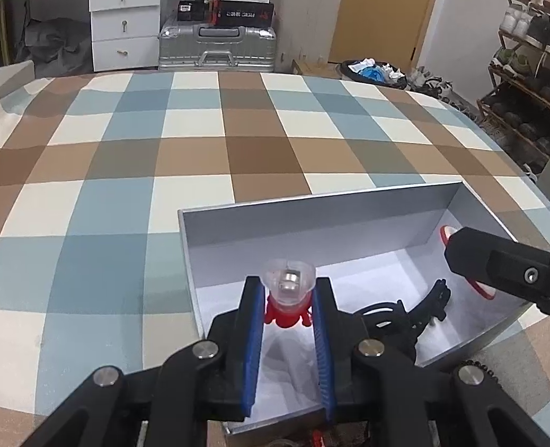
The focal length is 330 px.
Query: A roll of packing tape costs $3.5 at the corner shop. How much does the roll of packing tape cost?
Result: $3.5
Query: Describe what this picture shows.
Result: A gripper holds a small item with a clear top and red bottom above an open white box on a checkered tablecloth, with drawers, a silver case and a shoe rack in the background.
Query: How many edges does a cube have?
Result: 12 edges
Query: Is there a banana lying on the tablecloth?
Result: No, there is no banana on the tablecloth.
Query: distance from the spot at [210, 306] to the point seen at [375, 282]?
Result: approximately 106 millimeters
